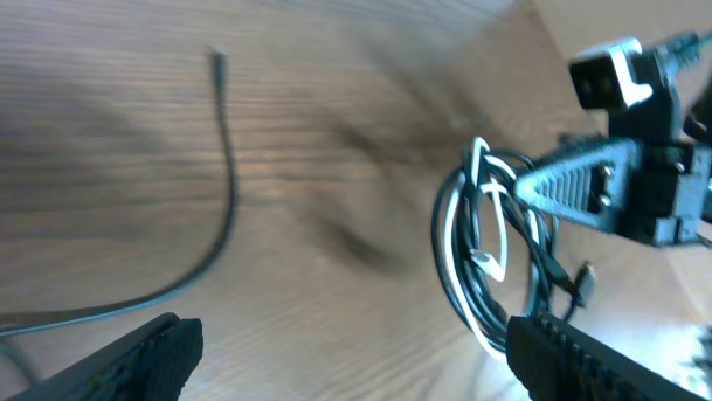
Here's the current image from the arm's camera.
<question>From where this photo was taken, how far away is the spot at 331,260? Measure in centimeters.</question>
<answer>About 30.8 centimeters.</answer>
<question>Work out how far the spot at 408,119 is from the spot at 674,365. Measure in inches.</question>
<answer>I get 24.2 inches.</answer>
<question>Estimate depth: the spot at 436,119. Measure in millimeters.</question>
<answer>It's 466 millimeters away.</answer>
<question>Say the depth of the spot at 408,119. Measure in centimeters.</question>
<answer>The camera is 43.4 centimeters from the spot at 408,119.</answer>
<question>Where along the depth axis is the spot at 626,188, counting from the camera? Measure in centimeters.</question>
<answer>Roughly 24.9 centimeters.</answer>
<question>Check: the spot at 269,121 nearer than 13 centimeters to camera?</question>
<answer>no</answer>
